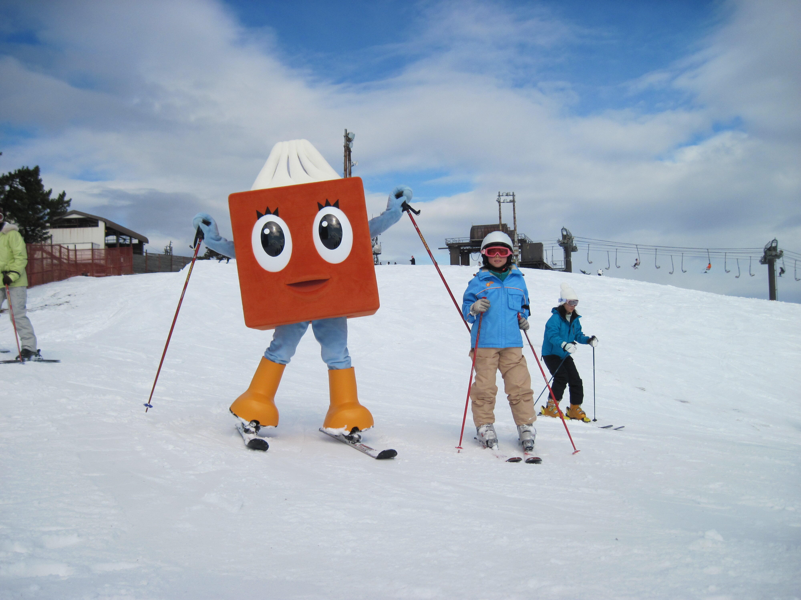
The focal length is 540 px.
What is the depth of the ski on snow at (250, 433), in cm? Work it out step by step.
Edge pixels: (251, 420), (267, 450)
True size ~ 23.0 cm
Size in pixels = sqrt((267 - 251)**2 + (450 - 420)**2) = 34 px
Depth = focal length * true size / size in pixels = 540 * 23.0 / 34 = 365.3 cm
